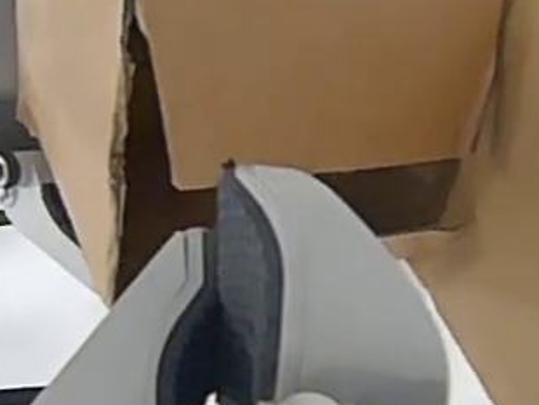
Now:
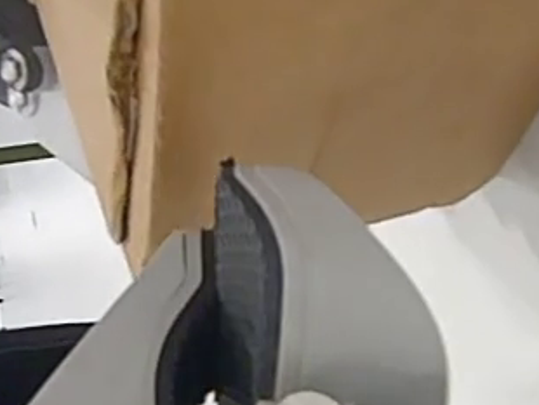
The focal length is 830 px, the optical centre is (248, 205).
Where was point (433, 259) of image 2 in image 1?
hidden
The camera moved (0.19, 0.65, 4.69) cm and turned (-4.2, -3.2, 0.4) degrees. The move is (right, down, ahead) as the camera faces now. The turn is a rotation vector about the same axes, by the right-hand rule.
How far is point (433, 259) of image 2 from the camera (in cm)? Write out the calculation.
Same point in image 1: hidden, so can't triangulate
Depth by eye ≈ 20.0 cm
